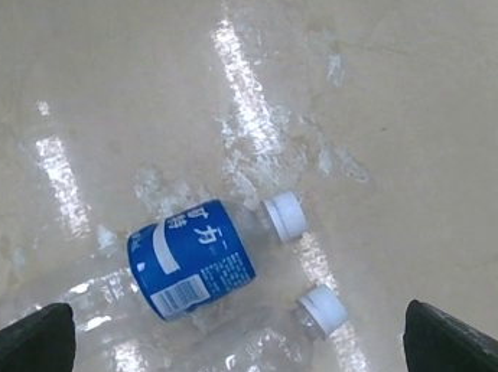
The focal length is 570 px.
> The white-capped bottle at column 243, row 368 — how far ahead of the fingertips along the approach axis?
9.5 centimetres
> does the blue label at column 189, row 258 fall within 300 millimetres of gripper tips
Yes
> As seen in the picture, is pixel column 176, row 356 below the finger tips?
Yes
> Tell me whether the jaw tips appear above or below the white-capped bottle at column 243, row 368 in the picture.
Above
